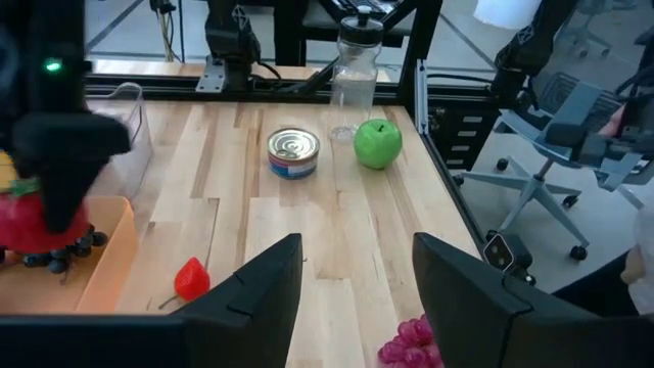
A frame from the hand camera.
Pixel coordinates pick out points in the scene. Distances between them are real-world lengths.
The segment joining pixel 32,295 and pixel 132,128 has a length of twenty-three centimetres.
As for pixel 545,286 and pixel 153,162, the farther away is pixel 545,286.
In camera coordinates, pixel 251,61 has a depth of sixty-six centimetres.
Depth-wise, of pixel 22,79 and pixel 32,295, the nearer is pixel 22,79.
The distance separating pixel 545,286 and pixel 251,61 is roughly one hundred fifty-one centimetres.
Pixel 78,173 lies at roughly twenty-seven centimetres from the camera.
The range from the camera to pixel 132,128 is forty-six centimetres.
